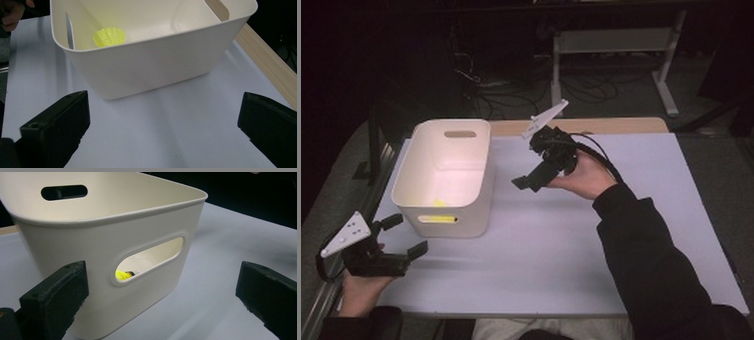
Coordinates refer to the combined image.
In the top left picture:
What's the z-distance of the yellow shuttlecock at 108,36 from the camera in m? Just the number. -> 0.300
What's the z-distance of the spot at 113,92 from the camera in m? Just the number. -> 0.252
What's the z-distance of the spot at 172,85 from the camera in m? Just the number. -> 0.305
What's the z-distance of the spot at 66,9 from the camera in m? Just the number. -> 0.242
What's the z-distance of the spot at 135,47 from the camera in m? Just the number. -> 0.166
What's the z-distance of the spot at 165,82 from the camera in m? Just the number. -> 0.278
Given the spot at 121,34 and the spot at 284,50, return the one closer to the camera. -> spot at 121,34
